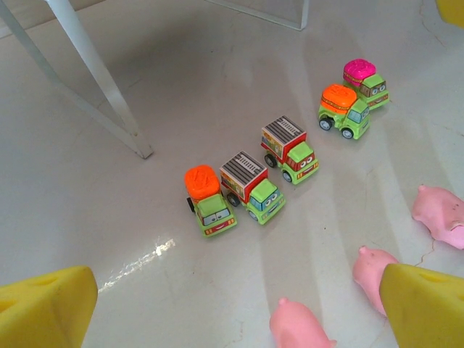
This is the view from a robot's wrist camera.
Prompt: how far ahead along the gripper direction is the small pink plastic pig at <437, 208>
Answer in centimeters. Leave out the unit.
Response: 10.2

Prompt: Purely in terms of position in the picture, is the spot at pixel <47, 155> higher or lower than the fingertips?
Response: higher

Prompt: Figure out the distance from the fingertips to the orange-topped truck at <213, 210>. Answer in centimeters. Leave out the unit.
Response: 12.1

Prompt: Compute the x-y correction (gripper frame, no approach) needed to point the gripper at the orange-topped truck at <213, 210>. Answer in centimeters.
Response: left: 1.7 and down: 4.5

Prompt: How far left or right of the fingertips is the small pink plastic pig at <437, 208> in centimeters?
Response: right: 14.3

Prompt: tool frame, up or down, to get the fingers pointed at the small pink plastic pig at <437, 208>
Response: down

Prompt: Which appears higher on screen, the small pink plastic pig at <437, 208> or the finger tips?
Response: the small pink plastic pig at <437, 208>

